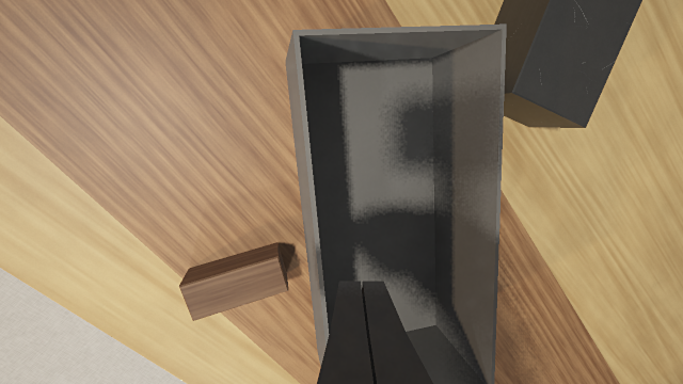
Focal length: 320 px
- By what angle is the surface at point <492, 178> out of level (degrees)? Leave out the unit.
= 88
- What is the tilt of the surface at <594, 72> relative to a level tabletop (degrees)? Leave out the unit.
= 0
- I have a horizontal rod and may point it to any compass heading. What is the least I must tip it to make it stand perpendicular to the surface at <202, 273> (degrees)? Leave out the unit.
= 1
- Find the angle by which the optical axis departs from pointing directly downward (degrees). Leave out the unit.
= 17
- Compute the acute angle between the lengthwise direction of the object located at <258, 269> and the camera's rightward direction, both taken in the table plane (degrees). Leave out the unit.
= 13
